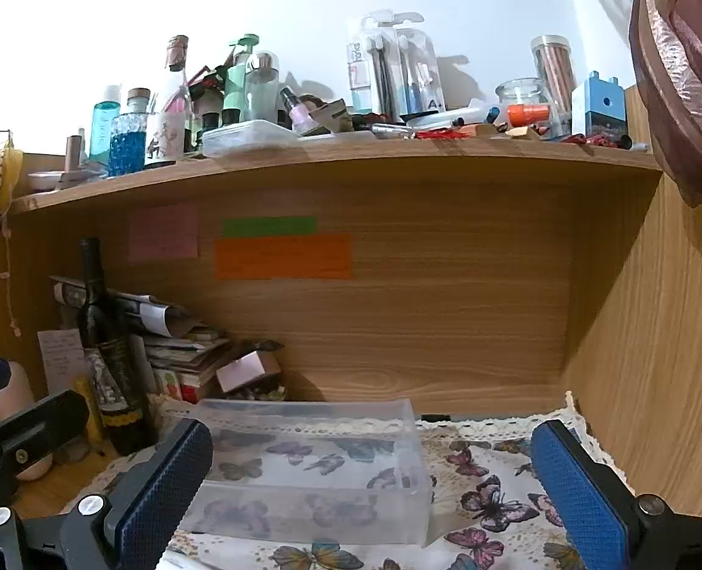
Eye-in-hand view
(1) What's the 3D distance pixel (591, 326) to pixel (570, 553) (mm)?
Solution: 283
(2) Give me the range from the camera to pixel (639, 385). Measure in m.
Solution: 0.285
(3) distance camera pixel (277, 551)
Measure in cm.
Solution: 27.3
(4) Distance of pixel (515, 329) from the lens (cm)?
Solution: 50.4
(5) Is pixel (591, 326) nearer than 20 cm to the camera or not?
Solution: no
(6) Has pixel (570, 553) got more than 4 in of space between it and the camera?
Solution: yes
